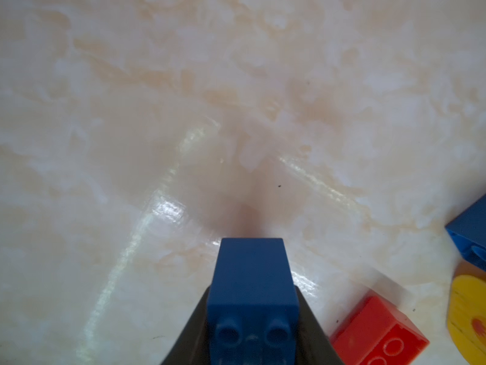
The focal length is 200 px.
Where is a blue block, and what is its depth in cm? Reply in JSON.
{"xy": [252, 299], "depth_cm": 7.0}
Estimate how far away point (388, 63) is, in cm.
10.9
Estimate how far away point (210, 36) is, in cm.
10.1
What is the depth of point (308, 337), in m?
0.064
